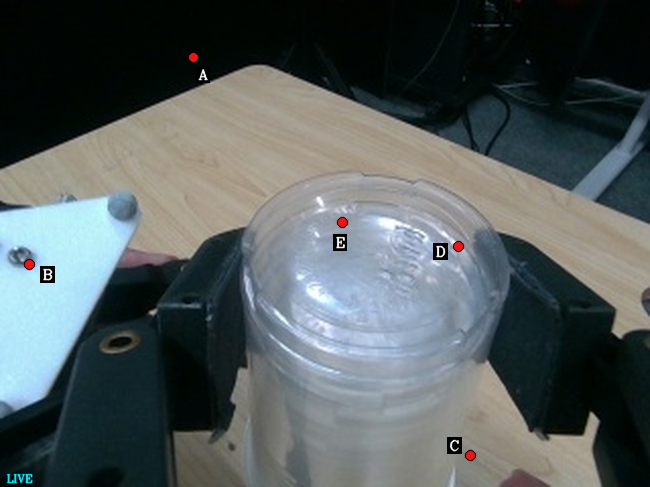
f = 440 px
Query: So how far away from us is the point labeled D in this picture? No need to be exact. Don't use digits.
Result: Four inches.
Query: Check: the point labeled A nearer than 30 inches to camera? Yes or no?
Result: No.
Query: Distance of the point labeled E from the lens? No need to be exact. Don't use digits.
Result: Four inches.
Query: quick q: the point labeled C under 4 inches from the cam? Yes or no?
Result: No.
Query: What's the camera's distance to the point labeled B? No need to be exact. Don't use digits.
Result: Three inches.
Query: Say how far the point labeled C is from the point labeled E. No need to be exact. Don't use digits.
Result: Eight inches.
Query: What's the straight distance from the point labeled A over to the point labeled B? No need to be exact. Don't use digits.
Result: Forty-nine inches.
